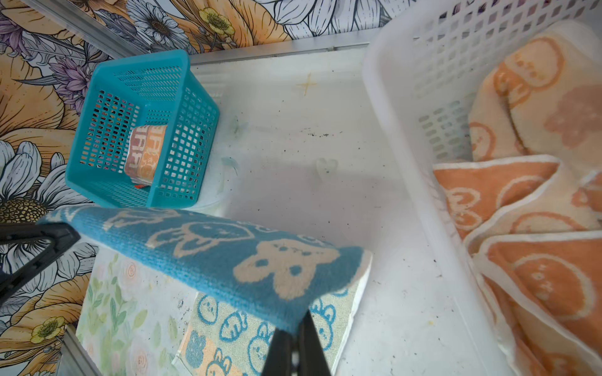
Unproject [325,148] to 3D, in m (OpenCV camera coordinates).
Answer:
(0.044, -0.068, 0.314)

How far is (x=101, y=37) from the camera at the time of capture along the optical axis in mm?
526

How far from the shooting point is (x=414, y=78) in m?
0.225

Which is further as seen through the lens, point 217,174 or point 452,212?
point 217,174

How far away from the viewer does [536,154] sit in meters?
0.199

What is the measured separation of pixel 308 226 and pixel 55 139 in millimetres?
659

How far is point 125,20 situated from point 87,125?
236 mm

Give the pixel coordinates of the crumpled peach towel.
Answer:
[521,201]

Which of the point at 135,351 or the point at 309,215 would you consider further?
the point at 135,351

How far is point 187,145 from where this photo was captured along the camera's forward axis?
0.364 m

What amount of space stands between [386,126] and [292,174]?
0.571 ft

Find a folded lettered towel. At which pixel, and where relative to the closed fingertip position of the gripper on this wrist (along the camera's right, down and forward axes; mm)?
[145, 153], offset (-346, -146, 391)

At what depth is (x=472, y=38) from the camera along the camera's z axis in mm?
201

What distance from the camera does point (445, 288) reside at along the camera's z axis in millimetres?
230

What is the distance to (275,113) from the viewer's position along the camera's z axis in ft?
1.197

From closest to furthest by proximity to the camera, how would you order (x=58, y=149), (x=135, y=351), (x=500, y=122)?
(x=500, y=122)
(x=135, y=351)
(x=58, y=149)

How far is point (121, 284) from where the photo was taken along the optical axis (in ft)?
1.634

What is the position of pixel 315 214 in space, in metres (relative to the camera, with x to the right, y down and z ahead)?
(0.028, 0.024, 0.306)

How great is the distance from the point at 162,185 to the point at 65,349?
62.4 cm
